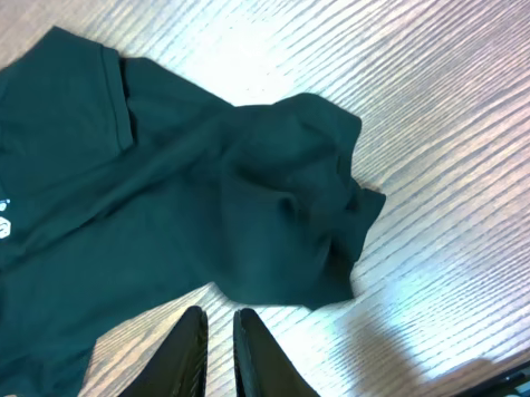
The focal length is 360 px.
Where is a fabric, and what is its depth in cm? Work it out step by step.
Location: (94, 191)
Opposite edges: (60, 29), (157, 303)
Size in the image = √((157 − 60)² + (303 − 29)²) = 291 px
Actual size ≈ 29.4 cm
Distance from the camera = focal length × actual size / size in the image = 360 × 29.4 / 291 = 36.4 cm
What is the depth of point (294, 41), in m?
0.320
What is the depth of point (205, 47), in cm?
33.7
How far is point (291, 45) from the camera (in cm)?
32.1
